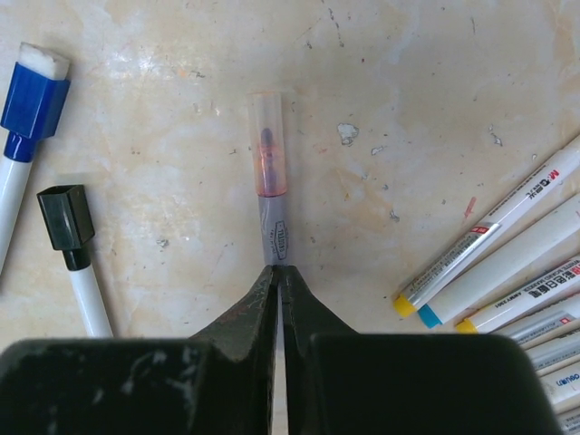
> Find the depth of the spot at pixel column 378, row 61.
13.5 cm
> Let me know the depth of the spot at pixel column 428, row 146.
14.9 cm
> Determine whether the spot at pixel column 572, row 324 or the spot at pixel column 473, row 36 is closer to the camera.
the spot at pixel column 473, row 36
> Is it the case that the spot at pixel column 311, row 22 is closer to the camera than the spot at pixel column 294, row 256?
yes
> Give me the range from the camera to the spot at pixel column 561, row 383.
19.4 cm
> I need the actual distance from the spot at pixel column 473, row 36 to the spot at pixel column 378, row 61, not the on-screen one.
3.8 cm
